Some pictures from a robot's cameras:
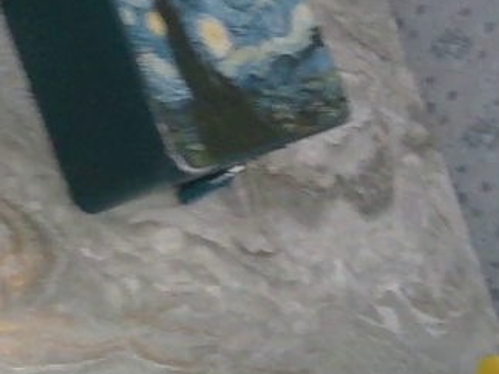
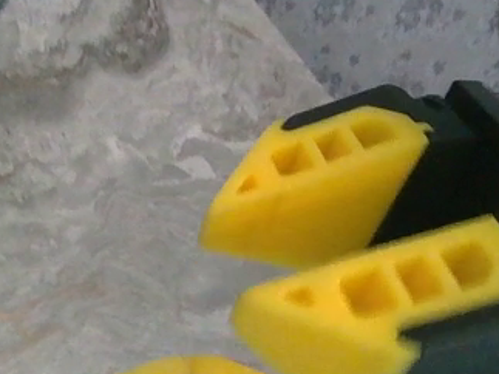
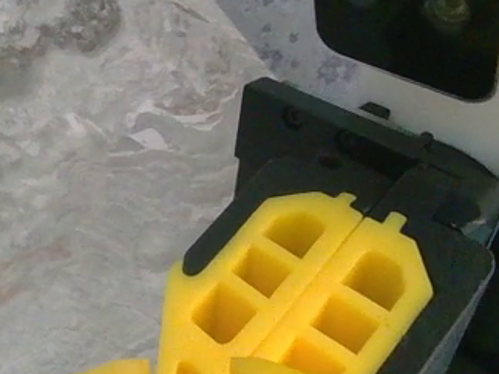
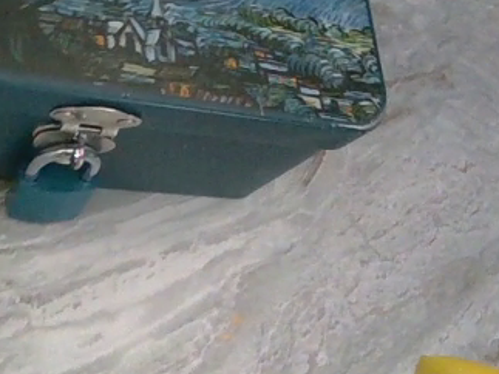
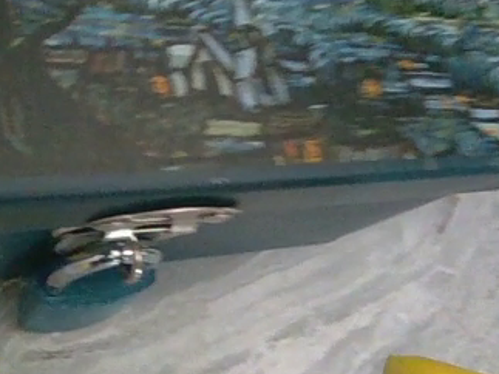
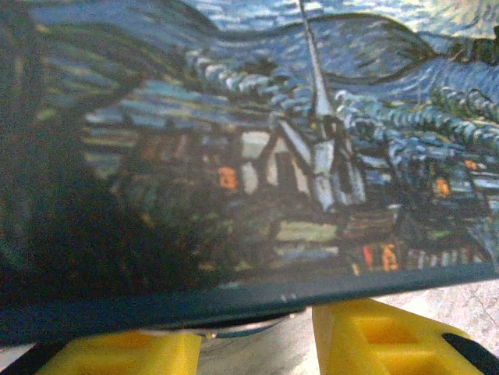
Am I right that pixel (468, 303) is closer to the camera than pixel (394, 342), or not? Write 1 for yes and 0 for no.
0
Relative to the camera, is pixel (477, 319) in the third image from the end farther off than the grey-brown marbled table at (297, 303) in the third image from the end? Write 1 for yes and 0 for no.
1
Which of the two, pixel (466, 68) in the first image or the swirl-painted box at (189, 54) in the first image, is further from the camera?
Pixel (466, 68) in the first image.
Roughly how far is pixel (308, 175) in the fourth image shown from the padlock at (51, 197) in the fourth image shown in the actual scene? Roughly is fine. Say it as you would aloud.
One hundred seventeen millimetres.
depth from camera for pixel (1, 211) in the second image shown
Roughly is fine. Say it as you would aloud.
Three hundred twenty millimetres.
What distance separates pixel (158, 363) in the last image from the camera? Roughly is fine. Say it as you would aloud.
Fifty-five millimetres.
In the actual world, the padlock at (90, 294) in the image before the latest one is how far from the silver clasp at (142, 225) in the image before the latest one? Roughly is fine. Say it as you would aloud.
Thirty-one millimetres.
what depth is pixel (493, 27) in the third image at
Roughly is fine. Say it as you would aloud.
One hundred eleven millimetres.
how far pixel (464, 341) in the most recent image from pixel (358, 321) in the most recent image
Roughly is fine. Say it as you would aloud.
Twenty millimetres.
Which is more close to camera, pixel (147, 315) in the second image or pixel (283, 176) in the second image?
Pixel (283, 176) in the second image.
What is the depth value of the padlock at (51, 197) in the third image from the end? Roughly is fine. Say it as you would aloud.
One hundred seventy-five millimetres.
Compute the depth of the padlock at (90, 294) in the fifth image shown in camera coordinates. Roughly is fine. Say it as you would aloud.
One hundred thirteen millimetres.
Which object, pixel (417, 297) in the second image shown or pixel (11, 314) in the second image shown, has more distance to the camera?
Pixel (11, 314) in the second image shown.
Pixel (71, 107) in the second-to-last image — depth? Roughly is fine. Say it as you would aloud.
Seventy-three millimetres.
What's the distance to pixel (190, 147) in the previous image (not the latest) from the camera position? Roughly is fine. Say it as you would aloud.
Seventy-nine millimetres.
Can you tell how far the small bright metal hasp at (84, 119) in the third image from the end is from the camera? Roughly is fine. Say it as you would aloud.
One hundred forty-eight millimetres.
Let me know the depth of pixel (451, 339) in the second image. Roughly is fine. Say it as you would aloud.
One hundred twenty-six millimetres.
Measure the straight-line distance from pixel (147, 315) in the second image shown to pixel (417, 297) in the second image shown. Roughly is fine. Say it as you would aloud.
Two hundred forty-six millimetres.
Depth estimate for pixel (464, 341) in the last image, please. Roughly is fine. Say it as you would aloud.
Sixty millimetres.
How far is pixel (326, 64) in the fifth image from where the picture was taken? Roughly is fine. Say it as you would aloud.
Ninety-five millimetres.
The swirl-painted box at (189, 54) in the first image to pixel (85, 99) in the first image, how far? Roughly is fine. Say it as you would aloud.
Fifty-one millimetres.
